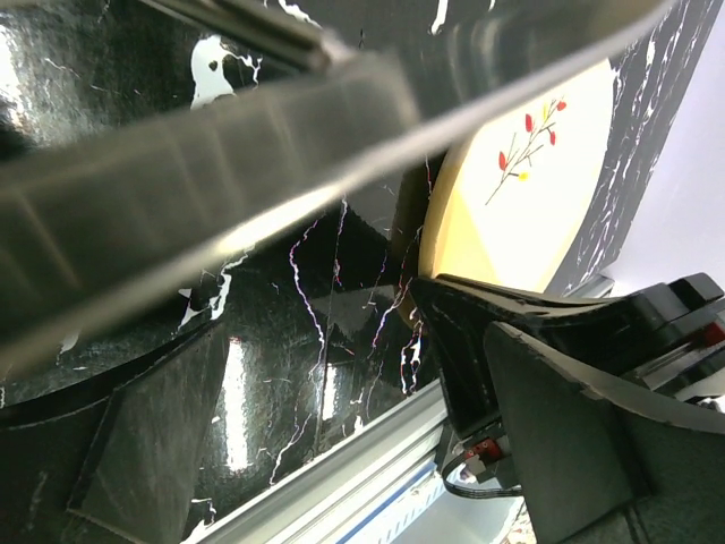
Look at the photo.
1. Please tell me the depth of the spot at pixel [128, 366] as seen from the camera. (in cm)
It's roughly 10.0 centimeters from the lens.
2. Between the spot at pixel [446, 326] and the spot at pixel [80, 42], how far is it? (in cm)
Close to 17.0 centimeters.
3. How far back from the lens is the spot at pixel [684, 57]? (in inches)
Roughly 17.2 inches from the viewpoint.
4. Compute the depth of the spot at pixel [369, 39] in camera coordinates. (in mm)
Looks like 156 millimeters.
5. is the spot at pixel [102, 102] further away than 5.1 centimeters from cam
Yep.
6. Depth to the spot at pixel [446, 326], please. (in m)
About 0.210 meters.
